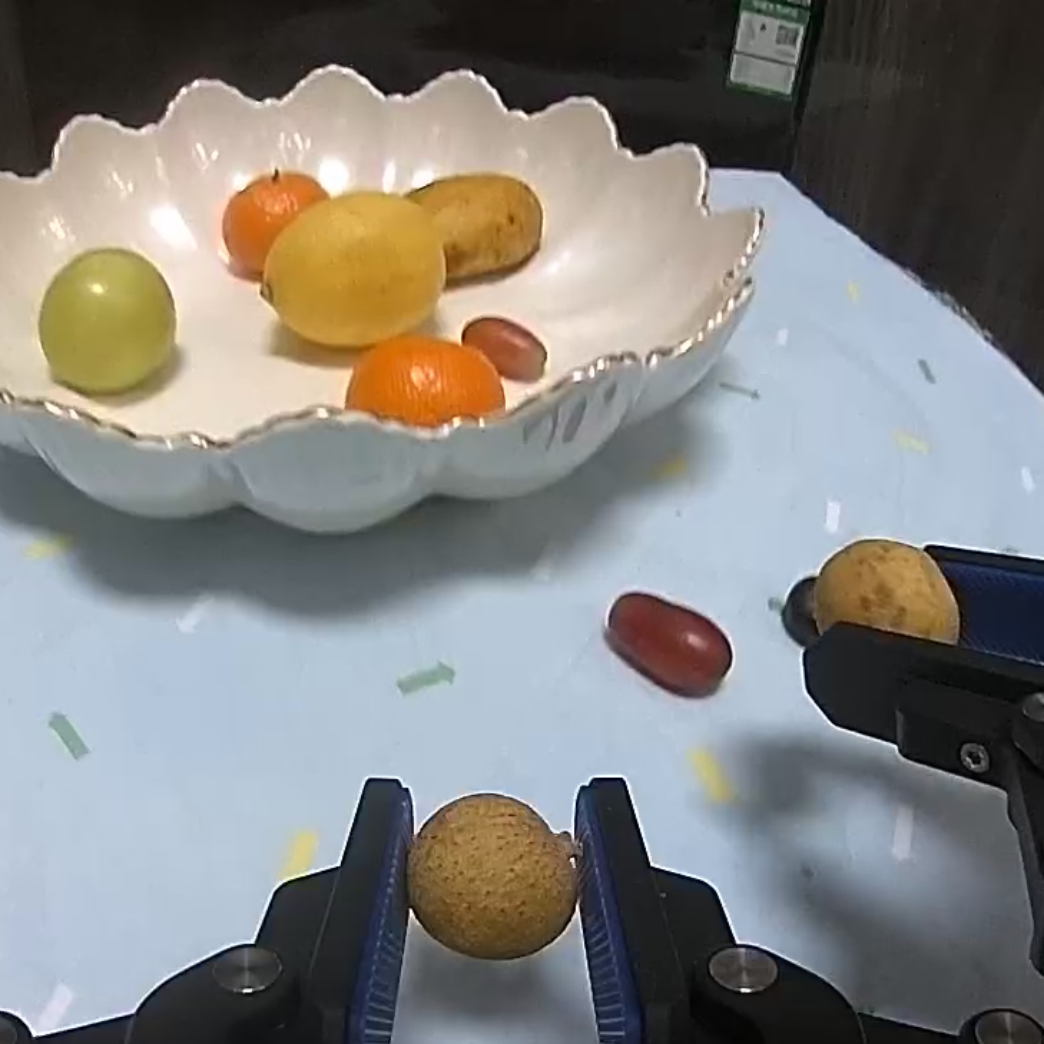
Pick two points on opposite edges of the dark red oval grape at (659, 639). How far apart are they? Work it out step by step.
Physical size ≈ 3.4 cm
Edges: (607, 610), (726, 676)
Size in pixels = √((726 − 607)² + (676 − 610)²) = 136 px
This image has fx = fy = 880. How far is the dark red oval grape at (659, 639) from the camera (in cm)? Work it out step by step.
Depth = focal length × physical size / size in pixels = 880 × 3.4 / 136 = 22.0 cm
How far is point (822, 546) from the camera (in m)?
0.257
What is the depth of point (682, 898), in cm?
9.4
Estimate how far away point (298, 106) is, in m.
0.358
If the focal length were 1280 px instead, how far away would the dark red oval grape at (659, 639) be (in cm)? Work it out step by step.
Depth = focal length × physical size / size in pixels = 1280 × 3.4 / 136 = 32.0 cm
